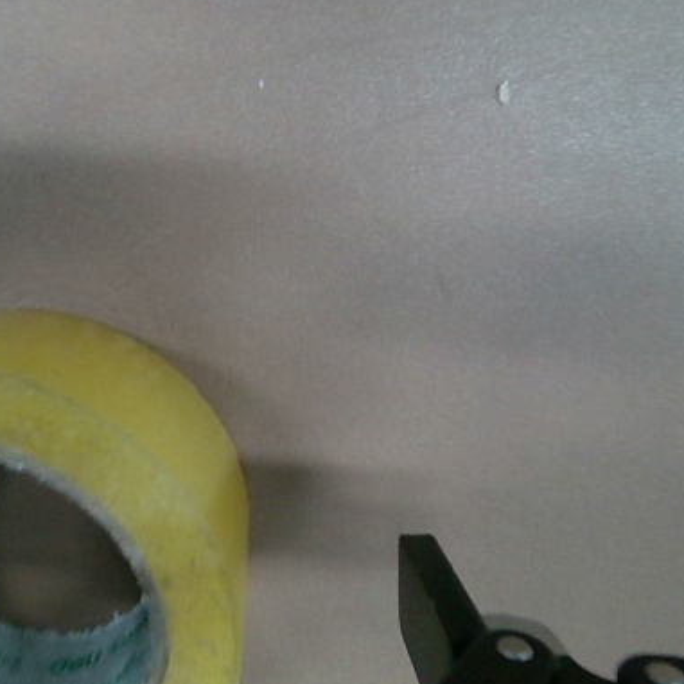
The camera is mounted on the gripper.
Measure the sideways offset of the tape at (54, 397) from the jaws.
2.4 centimeters left.
